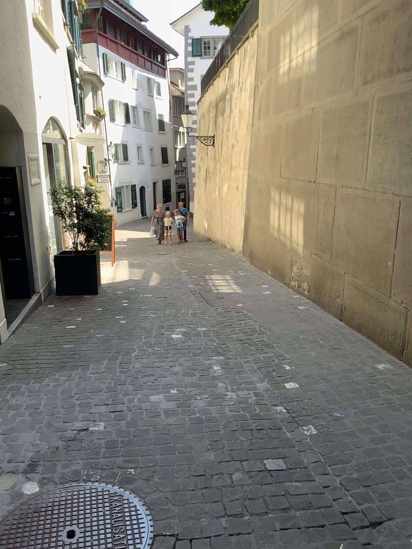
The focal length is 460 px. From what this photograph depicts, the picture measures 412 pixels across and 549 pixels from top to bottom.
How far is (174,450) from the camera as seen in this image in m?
2.67

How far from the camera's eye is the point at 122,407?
316 cm

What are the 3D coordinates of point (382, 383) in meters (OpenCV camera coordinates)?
(1.32, 0.84, 3.45)

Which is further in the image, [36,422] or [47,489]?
[36,422]

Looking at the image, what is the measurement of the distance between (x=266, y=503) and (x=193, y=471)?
442 mm

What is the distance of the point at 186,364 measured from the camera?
395 cm

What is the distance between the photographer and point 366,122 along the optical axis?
14.1 feet

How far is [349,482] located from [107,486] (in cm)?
126

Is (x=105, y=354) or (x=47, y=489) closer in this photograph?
(x=47, y=489)

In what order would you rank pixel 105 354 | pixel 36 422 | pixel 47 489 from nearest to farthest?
pixel 47 489 → pixel 36 422 → pixel 105 354

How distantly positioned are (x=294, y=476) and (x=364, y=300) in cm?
242

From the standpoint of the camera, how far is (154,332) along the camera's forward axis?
4812 millimetres

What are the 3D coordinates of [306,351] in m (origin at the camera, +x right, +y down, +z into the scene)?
(0.92, 0.73, 4.22)

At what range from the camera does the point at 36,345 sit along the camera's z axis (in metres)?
4.39

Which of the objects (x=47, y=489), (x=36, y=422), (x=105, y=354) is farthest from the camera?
(x=105, y=354)

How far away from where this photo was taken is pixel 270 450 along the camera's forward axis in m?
2.68

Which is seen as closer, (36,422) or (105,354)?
(36,422)

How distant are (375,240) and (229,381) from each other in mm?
1877

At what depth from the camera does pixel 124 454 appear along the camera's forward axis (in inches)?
103

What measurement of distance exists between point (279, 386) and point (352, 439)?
0.84 meters

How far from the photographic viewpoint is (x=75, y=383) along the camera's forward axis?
3539 mm

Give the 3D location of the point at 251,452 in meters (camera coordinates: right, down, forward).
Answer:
(0.26, 1.05, 2.66)

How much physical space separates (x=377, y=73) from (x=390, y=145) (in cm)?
77
